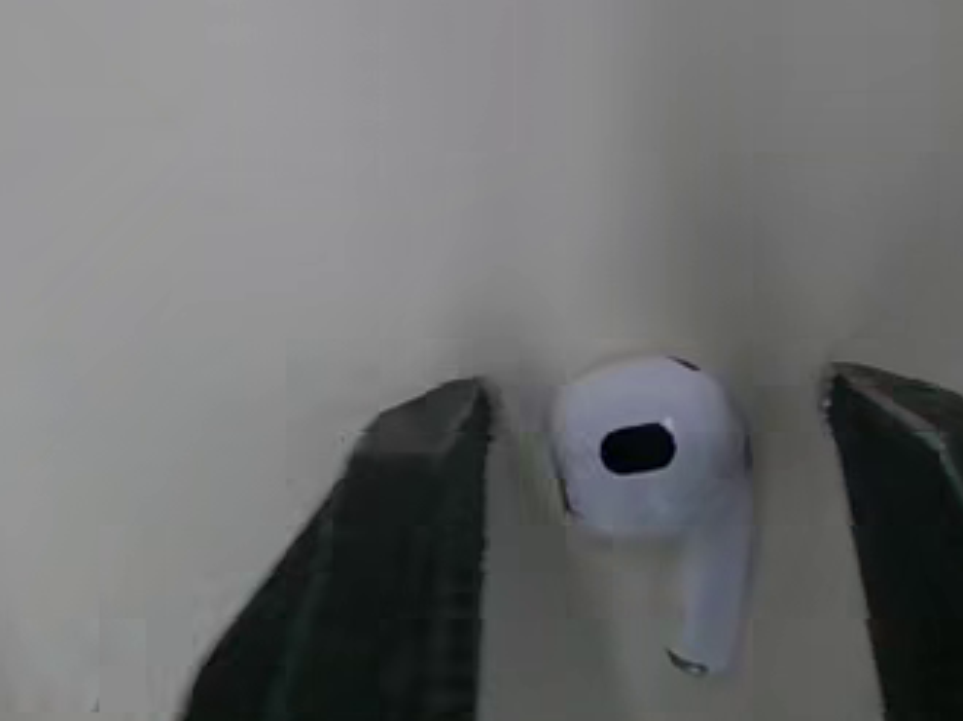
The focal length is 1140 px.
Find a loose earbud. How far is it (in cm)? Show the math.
Location: (646, 462)
Edges: (584, 525), (752, 506)
Size in the image = √((752 - 584)² + (525 - 506)²) = 169 px
True size ≈ 1.5 cm
Distance from the camera = focal length × true size / size in the image = 1140 × 1.5 / 169 = 10.1 cm
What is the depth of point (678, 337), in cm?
10.1
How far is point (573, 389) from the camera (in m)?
0.101
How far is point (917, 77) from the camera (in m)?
0.095
